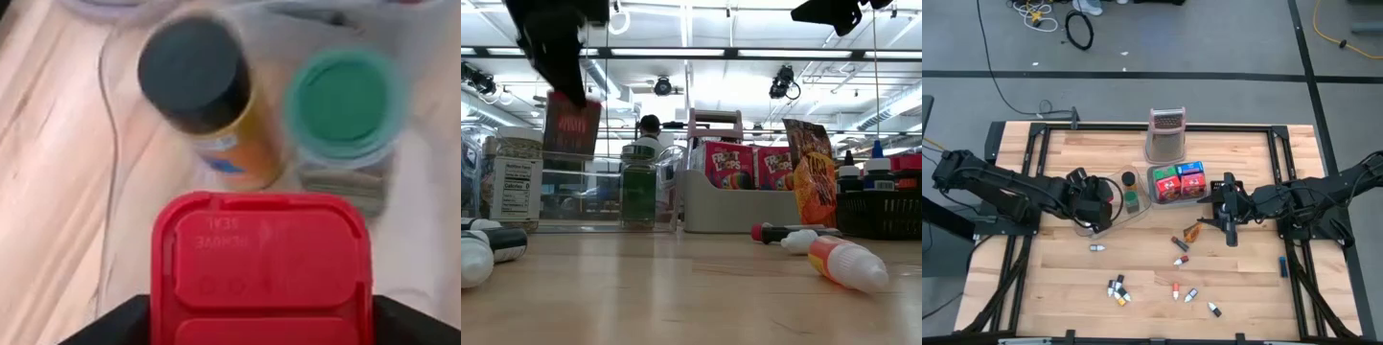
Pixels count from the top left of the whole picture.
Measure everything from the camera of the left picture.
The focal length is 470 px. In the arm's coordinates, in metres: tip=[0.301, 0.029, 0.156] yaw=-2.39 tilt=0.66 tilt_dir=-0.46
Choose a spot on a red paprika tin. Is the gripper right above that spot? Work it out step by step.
Red paprika tin: at (261, 335)
Spot straight below the gripper: (263, 320)
Error right in the picture ≈ 0.002 m
Error up in the picture ≈ -0.004 m
Picture right, in the arm's axes = (cos(yaw), sin(yaw)) = (cos(-2.39), sin(-2.39)) = (-0.731, -0.683)
Picture up, in the arm's axes = (-sin(yaw), cos(yaw)) = (0.683, -0.731)
Move = error right * picture right + error up * picture up = 0.002 * (-0.731, -0.683) + (-0.004) * (0.683, -0.731) = (-0.004, 0.002) m
New position = tip + move = (0.301, 0.029) + (-0.004, 0.002) = (0.297, 0.031) m
Distance to move = sqrt((-0.004)^2 + 0.002^2) = 0.004 m
Lined up (within 0.02 m)? 0.004 < 0.02, so yes
